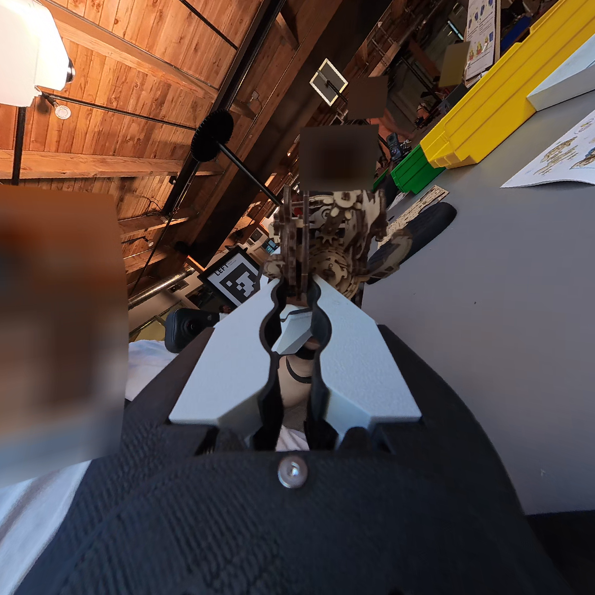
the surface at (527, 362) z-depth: 0.144 m
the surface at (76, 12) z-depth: 1.997 m
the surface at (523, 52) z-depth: 0.409 m
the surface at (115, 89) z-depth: 2.653 m
